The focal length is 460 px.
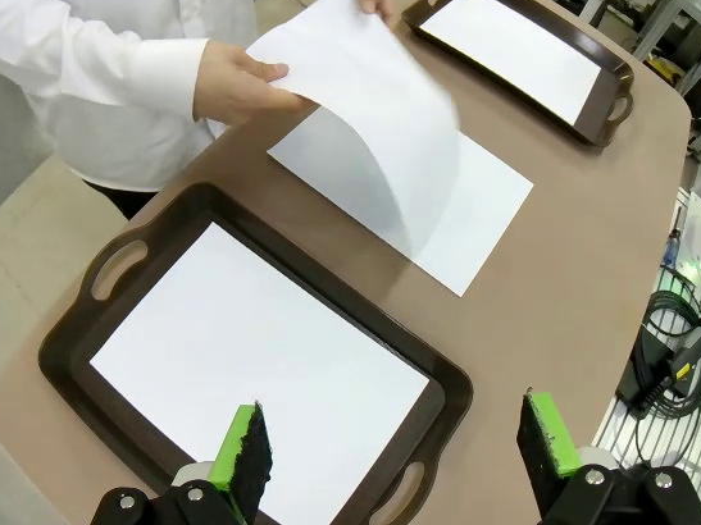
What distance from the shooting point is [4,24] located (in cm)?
31.9

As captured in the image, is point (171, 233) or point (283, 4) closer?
point (171, 233)

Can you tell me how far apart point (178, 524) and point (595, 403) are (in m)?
0.544

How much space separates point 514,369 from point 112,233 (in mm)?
1373

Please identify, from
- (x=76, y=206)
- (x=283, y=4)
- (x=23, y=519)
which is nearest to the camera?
(x=23, y=519)

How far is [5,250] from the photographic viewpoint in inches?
52.87

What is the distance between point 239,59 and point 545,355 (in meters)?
0.462

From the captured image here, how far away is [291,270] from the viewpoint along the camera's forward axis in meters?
0.507

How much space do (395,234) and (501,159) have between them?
0.205 metres

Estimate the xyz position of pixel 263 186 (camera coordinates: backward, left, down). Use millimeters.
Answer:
(-547, 105, -92)

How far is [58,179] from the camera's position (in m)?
1.468

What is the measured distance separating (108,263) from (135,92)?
20.2cm

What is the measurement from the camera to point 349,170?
0.570 metres

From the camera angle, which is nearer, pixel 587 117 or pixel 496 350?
pixel 496 350

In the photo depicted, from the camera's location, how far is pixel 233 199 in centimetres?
50.6

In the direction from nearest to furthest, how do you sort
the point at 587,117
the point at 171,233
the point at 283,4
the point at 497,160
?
the point at 171,233 → the point at 497,160 → the point at 587,117 → the point at 283,4

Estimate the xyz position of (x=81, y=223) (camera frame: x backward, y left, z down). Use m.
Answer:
(-1.420, 0.935, -0.135)

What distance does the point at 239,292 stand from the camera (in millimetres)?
490

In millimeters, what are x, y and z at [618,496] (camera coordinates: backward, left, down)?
(-83, -60, 53)

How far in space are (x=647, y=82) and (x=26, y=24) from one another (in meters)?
1.032

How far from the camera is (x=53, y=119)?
506mm

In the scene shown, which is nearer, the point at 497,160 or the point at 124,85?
the point at 124,85

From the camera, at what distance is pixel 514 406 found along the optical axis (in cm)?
48.4
